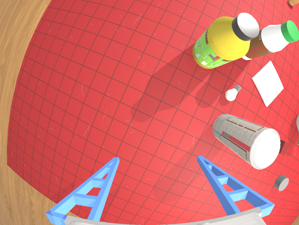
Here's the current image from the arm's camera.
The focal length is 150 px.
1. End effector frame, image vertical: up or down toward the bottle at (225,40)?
Up
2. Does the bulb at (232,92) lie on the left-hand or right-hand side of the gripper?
Right
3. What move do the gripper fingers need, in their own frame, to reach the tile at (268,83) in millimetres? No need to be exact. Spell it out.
Two hundred forty-seven millimetres right, ninety millimetres up, one hundred twenty millimetres forward
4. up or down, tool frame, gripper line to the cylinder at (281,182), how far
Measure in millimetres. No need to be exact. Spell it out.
One hundred fifty-six millimetres down
